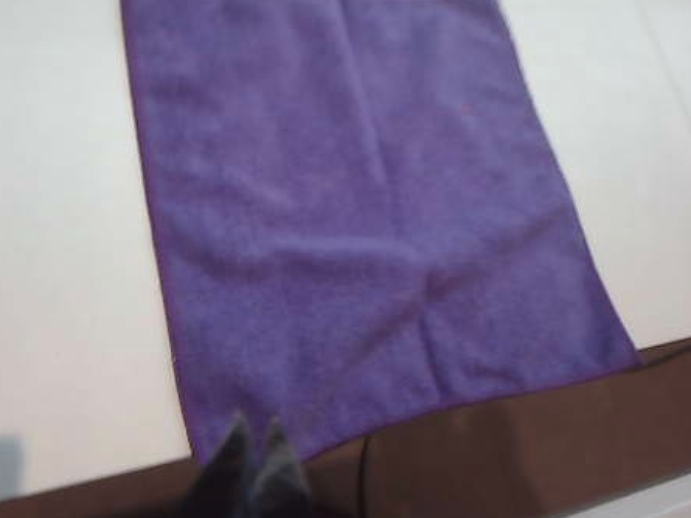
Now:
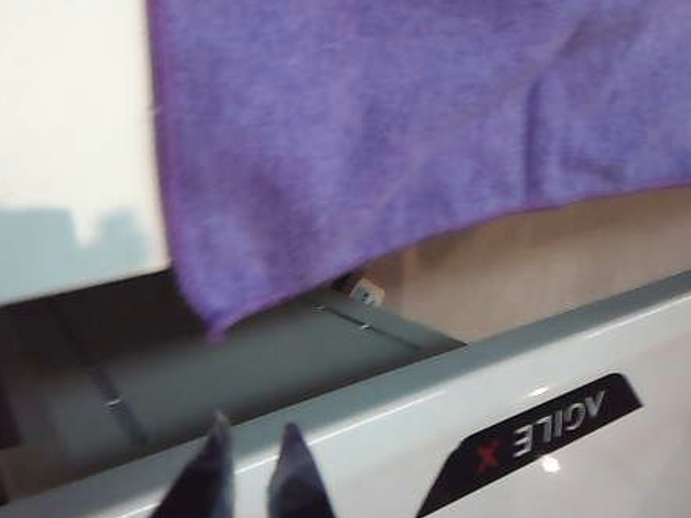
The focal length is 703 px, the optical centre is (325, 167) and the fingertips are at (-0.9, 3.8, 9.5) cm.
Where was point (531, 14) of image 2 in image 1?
[390, 275]
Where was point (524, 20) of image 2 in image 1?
[386, 279]
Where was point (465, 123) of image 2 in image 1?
[373, 347]
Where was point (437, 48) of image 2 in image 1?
[336, 304]
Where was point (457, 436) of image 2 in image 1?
out of view
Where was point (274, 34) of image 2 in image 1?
[236, 310]
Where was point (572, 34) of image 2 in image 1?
[425, 284]
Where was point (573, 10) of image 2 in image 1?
[417, 269]
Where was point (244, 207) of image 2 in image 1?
[232, 409]
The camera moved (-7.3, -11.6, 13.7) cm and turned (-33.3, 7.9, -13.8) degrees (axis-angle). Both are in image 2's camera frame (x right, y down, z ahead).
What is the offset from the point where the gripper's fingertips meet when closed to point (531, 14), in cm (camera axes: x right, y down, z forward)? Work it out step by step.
In image 1: (390, 275)
Lens distortion: small
Corrected for the turn = (390, 275) rotated by (33.3, -7.9, 13.8) degrees = (316, -149)
Disparity in x = 316 - 531 = -215 px
Pixels from centre = 316 - 325 = -9 px
Depth = (focal length * move right - pixels from centre * move ahead) / disparity = (703 * (-7.3) - (-9) * 13.7) / (-215) = (-5131.9 - (-123.3)) / (-215) = -5008.6 / (-215) = 23.3 cm
Right of the camera = (x - centre x) * depth / focal length = (531 - 325) * 23.3 / 703 = 6.8 cm
Down from the camera = (y - centre y) * depth / focal length = (14 - 167) * 23.3 / 703 = -5.1 cm
From the fingertips = (right, down, depth) - fingertips = (6.8, -5.1, 23.3) - (-0.9, 3.8, 9.5) = (7.7, -8.9, 13.8) cm
Would the fingertips close on that exact spot? no
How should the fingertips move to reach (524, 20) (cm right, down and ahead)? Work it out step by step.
In image 1: (386, 279)
Lens distortion: small
Corrected for the turn = (386, 279) rotated by (33.3, -7.9, 13.8) degrees = (310, -146)
Disparity in x = 310 - 524 = -214 px
Pixels from centre = 310 - 325 = -15 px
Depth = (focal length * move right - pixels from centre * move ahead) / disparity = (703 * (-7.3) - (-15) * 13.7) / (-214) = (-5131.9 - (-205.5)) / (-214) = -4926.4 / (-214) = 23.0 cm
Right of the camera = (x - centre x) * depth / focal length = (524 - 325) * 23.0 / 703 = 6.5 cm
Down from the camera = (y - centre y) * depth / focal length = (20 - 167) * 23.0 / 703 = -4.8 cm
From the fingertips = (right, down, depth) - fingertips = (6.5, -4.8, 23.0) - (-0.9, 3.8, 9.5) = (7.4, -8.6, 13.5) cm
Would the fingertips close on that exact spot? no
